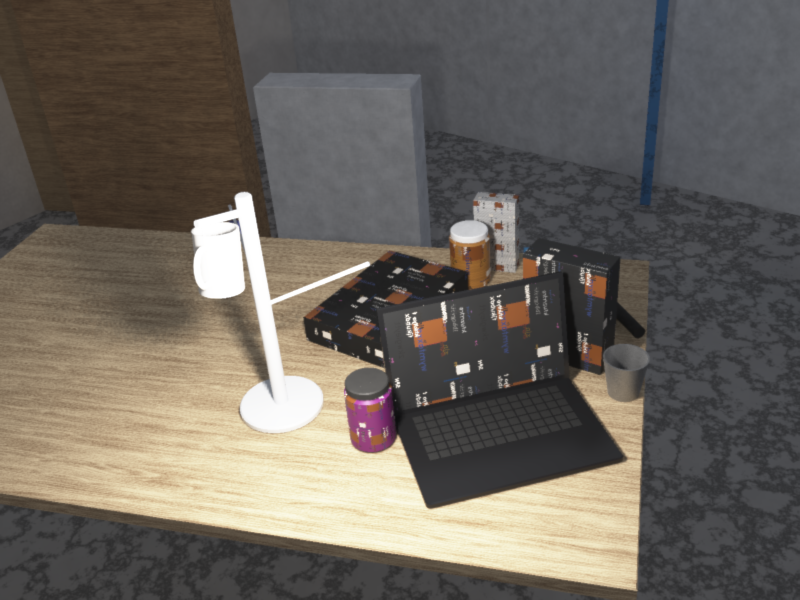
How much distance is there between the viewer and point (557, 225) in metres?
3.914

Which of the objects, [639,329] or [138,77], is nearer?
[639,329]

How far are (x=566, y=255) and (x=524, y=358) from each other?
0.634 ft

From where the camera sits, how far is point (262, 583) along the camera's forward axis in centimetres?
234.5

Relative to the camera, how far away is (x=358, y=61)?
16.806ft

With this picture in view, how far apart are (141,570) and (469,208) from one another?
2326 millimetres

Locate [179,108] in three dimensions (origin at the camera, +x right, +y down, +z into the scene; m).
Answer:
(-0.887, -0.770, 3.496)

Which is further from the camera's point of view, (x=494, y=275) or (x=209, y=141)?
(x=209, y=141)

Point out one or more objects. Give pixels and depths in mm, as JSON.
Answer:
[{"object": "cup", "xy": [621, 379], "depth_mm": 1467}, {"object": "box", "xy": [581, 297], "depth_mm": 1505}]

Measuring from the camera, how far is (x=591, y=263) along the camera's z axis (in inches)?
58.33

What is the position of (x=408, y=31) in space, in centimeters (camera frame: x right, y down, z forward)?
(4.7, -147.4, 477.4)

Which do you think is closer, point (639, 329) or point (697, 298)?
point (639, 329)

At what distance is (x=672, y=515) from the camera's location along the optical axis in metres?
2.439

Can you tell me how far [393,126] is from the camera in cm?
293.4

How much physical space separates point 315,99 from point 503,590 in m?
1.687

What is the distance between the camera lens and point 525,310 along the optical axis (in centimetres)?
148.7

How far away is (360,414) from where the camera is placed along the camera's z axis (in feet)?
4.571

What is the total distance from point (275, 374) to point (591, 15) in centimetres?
311.0
